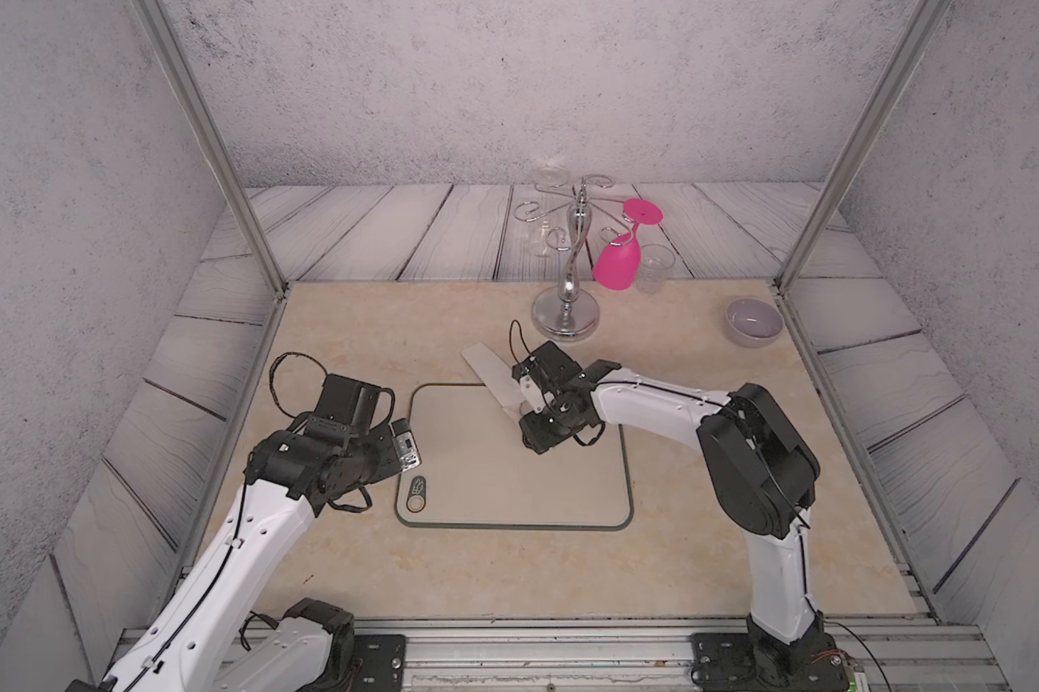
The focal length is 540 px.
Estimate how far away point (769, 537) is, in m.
0.543
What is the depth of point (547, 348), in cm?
79.2
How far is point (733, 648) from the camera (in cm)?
75.2
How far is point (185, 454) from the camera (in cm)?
91.8
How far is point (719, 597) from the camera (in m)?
0.808
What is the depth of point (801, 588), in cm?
60.3
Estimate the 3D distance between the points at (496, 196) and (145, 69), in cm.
61.6
